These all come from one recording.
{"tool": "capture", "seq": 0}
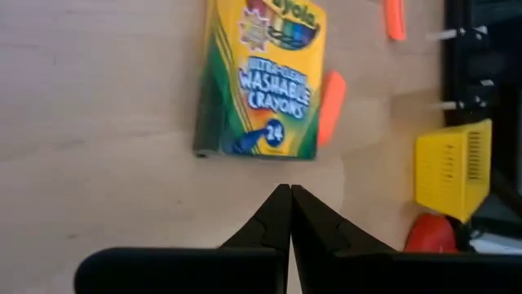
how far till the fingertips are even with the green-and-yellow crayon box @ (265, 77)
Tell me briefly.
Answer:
Something like 2.1 in.
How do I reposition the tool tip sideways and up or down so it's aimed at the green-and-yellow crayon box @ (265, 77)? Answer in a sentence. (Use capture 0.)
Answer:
I'd say 0.4 in to the left and 1.7 in up.
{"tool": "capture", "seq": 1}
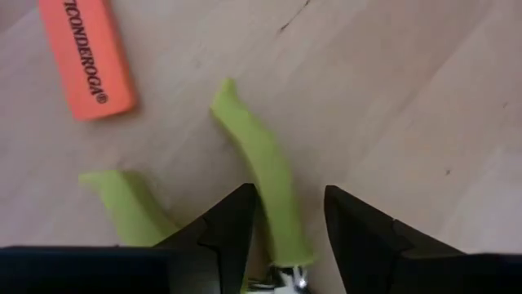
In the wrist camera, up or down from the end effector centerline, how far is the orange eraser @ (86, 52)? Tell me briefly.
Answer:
A correction of 2.2 in up.
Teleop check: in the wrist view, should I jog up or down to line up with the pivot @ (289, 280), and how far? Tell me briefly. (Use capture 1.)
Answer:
Roughly 1.1 in down.
